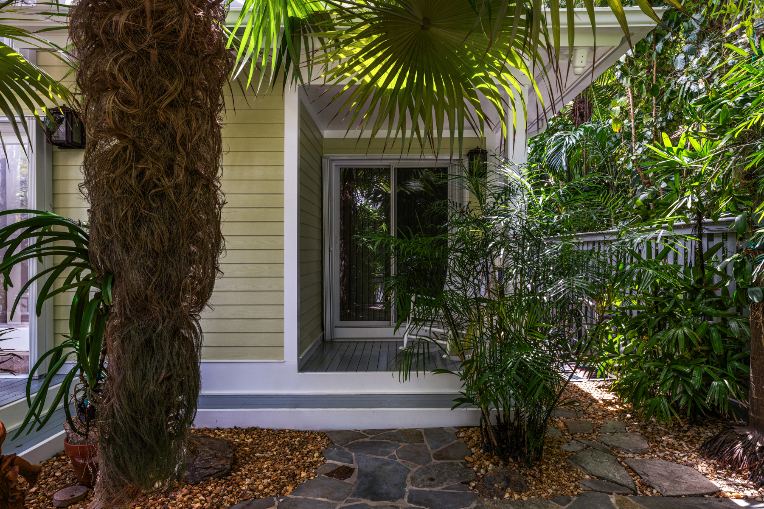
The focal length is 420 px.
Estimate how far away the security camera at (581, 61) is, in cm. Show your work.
Opposite edges: (580, 47), (578, 75)
True size ≈ 19.6 cm
Size in the image = sqrt((580 - 578)^2 + (75 - 47)^2) = 28 px
Depth = focal length * true size / size in the image = 420 * 19.6 / 28 = 294.0 cm
